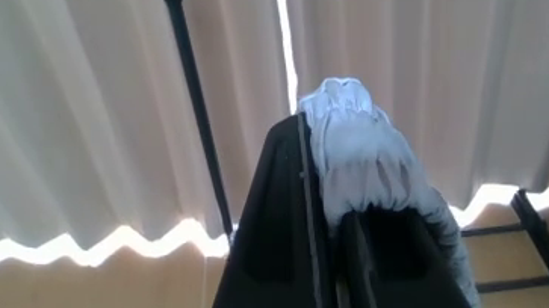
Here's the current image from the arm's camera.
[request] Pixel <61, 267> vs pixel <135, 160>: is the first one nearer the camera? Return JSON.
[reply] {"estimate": false}
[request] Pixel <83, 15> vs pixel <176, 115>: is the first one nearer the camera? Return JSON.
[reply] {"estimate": true}
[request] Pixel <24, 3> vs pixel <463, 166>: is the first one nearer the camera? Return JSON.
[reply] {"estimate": true}
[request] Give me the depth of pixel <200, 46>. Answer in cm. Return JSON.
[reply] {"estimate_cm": 96.8}
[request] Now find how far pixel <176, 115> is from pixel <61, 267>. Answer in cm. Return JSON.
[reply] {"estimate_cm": 58.8}
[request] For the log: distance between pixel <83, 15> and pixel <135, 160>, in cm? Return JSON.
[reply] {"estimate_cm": 36.1}
